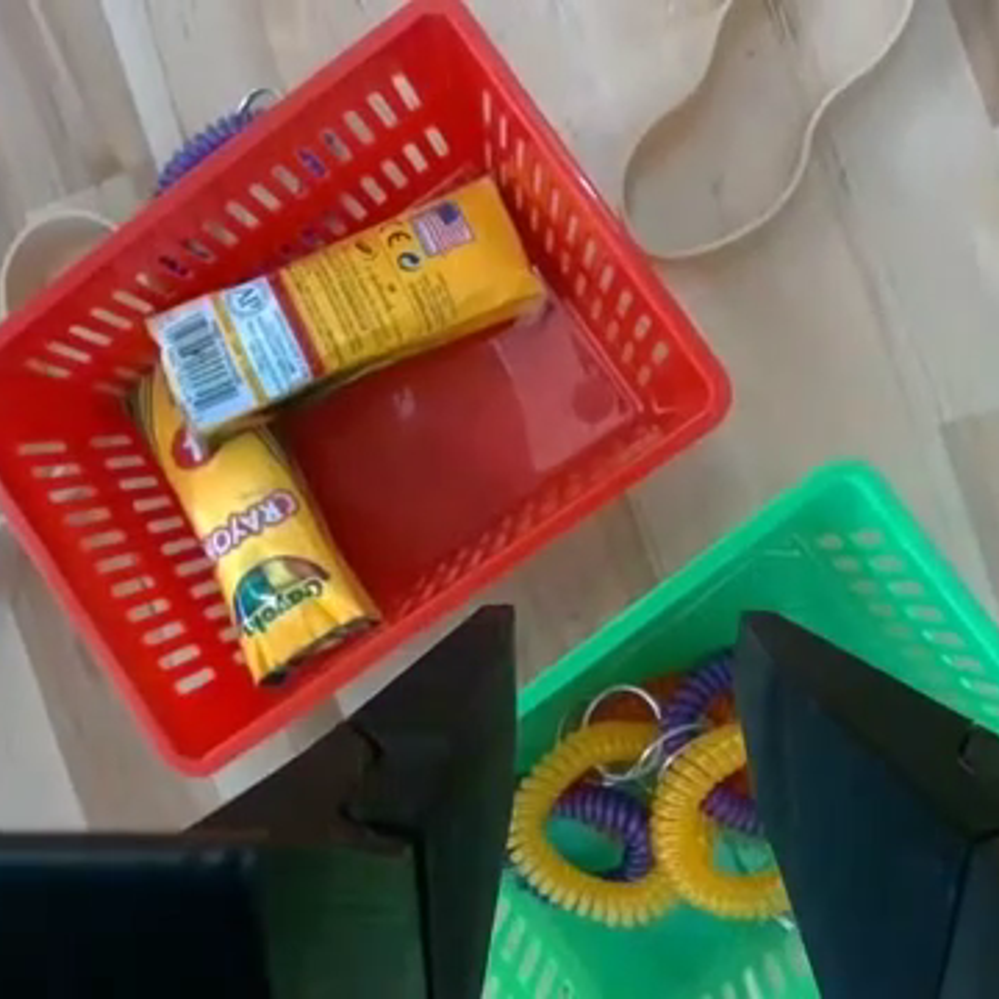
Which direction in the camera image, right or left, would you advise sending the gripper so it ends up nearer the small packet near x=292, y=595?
Left.
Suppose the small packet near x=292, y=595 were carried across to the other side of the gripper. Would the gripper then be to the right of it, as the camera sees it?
No.
